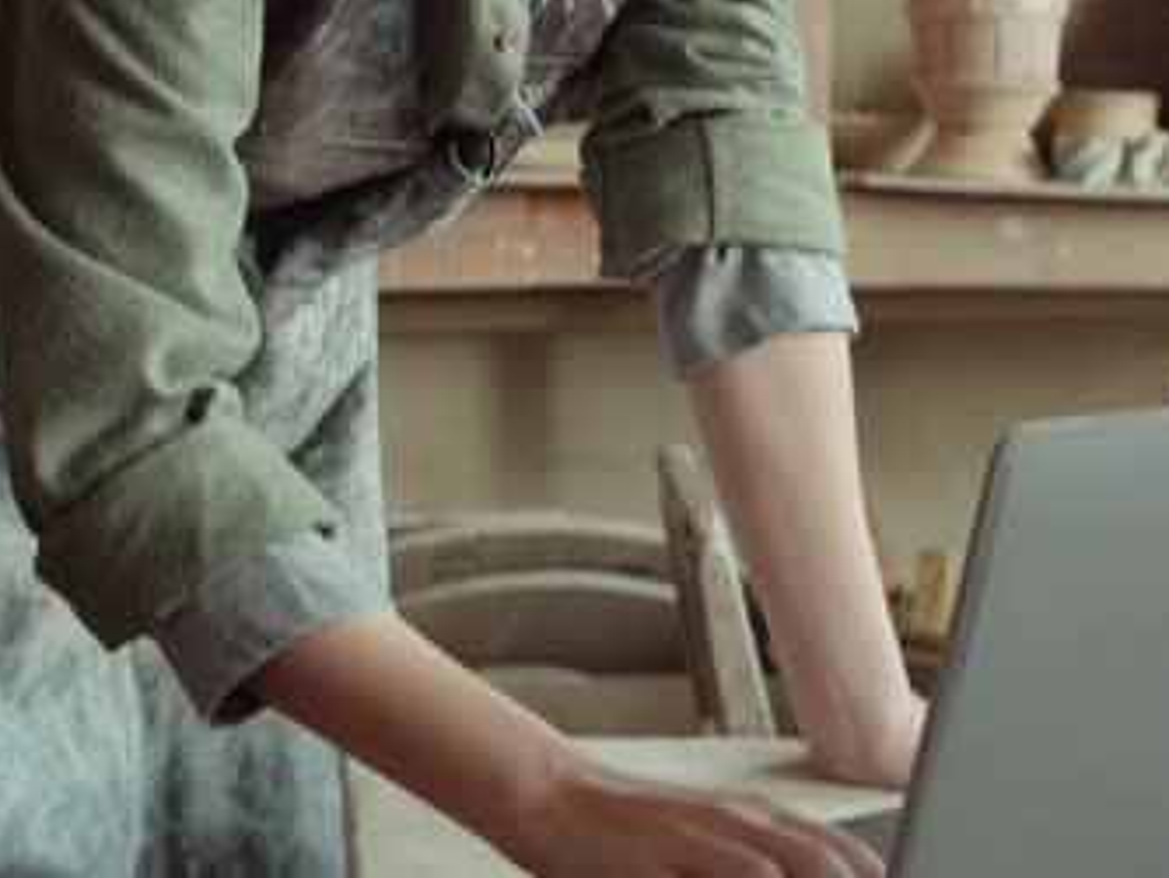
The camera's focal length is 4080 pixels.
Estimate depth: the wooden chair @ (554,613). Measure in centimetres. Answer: 303.0 cm.
